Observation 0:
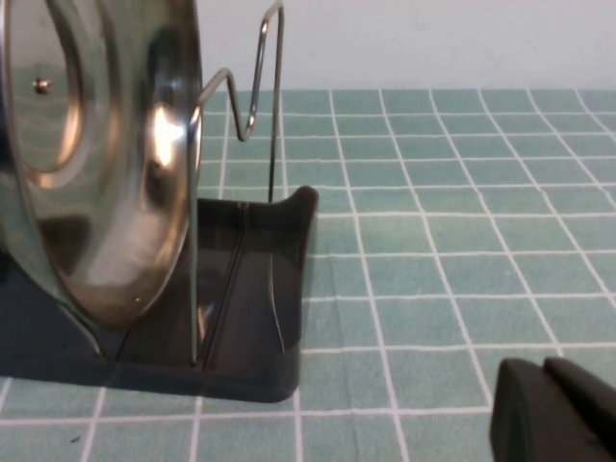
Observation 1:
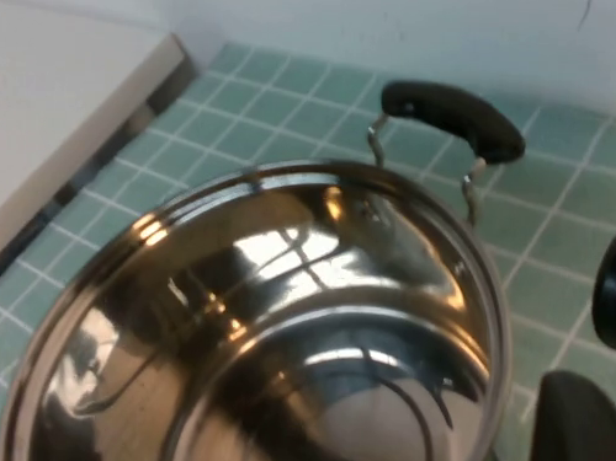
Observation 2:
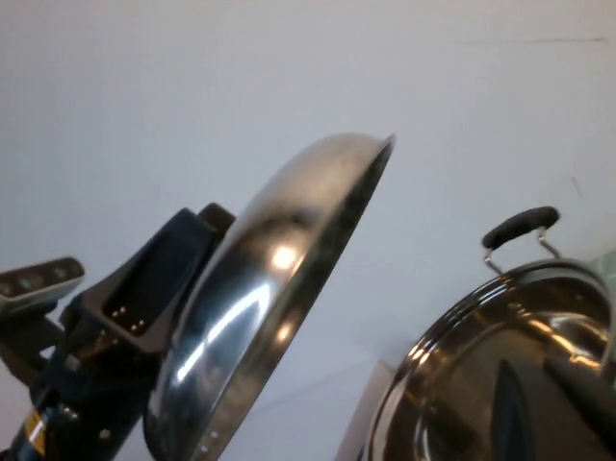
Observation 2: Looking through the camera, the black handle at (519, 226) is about 50 centimetres away.
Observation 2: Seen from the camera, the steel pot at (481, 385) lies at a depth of 54 centimetres.
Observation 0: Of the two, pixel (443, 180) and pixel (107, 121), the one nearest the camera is pixel (107, 121).
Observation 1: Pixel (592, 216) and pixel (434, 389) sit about 17 centimetres from each other.
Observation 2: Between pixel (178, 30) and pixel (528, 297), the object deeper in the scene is pixel (178, 30).
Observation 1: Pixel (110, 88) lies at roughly 81 centimetres from the camera.
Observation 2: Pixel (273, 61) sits 69 centimetres from the camera.
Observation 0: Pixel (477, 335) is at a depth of 40 centimetres.
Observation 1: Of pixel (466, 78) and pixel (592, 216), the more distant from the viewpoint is pixel (466, 78).
